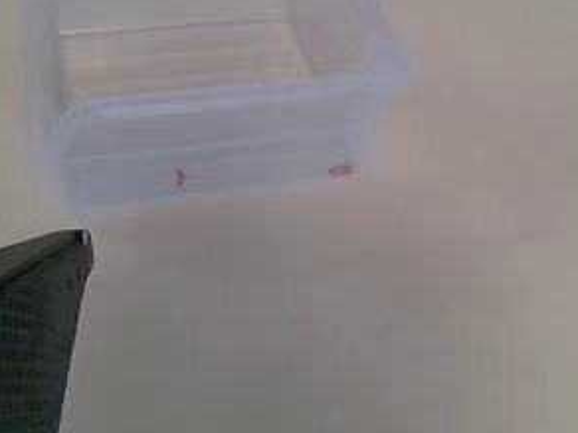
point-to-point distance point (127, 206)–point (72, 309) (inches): 5.0
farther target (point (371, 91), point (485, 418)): point (371, 91)
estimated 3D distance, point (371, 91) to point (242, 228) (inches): 2.1
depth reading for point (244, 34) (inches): 11.1
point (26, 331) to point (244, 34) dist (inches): 8.5
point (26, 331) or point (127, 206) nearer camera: point (26, 331)
